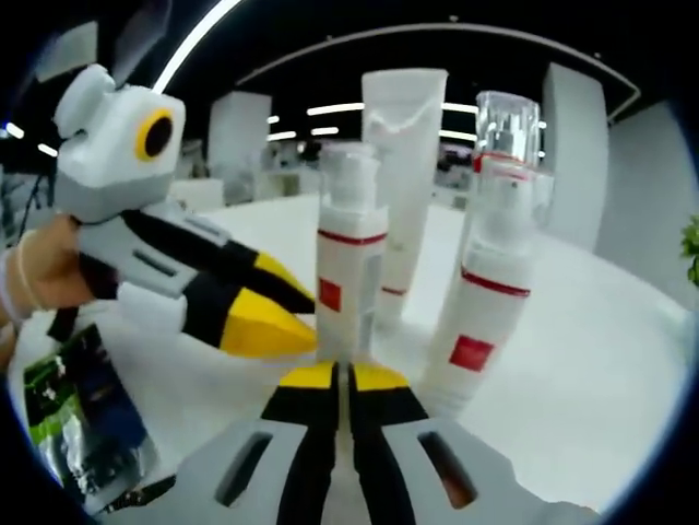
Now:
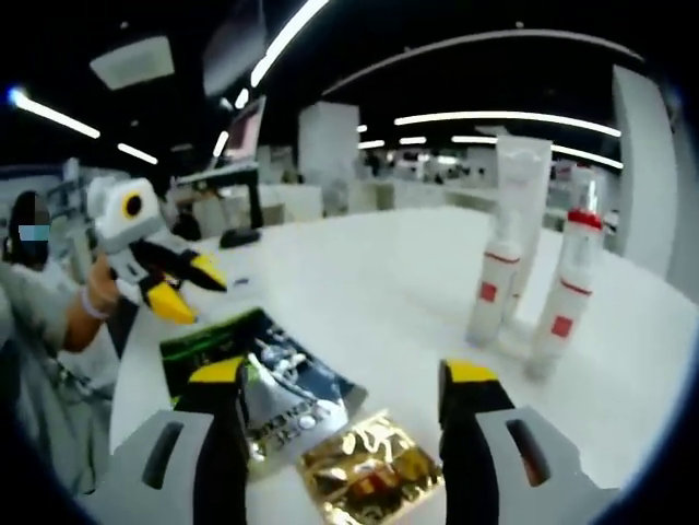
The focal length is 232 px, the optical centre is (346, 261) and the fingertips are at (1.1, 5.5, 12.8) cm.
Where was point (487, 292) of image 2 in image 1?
[329, 295]
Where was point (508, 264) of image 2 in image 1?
[358, 245]
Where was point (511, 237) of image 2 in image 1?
[361, 199]
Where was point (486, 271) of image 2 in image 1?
[322, 262]
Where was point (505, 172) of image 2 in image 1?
[371, 116]
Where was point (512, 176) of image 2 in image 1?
[382, 121]
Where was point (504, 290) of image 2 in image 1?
[355, 287]
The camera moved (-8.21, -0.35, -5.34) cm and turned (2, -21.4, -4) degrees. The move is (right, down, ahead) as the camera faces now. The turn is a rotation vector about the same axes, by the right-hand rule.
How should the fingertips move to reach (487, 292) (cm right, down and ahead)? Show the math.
In image 1: (329, 295)
Lens distortion: too large to triangulate
Estimated depth ≈ 16.0 cm
Right of the camera ≈ 11.3 cm
Down from the camera ≈ 2.5 cm
Offset = (right, down, depth) - fingertips = (11.3, 2.5, 16.0) - (1.1, 5.5, 12.8) = (10.2, -3.0, 3.2) cm
If I closed now, would that point be between the fingertips? no
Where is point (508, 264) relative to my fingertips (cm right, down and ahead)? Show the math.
In image 1: (358, 245)
Lens distortion: too large to triangulate
Estimated depth ≈ 14.3 cm
Right of the camera ≈ 12.1 cm
Down from the camera ≈ 0.2 cm
Offset = (right, down, depth) - fingertips = (12.1, 0.2, 14.3) - (1.1, 5.5, 12.8) = (11.0, -5.3, 1.5) cm
If I closed now, would that point be between the fingertips? no
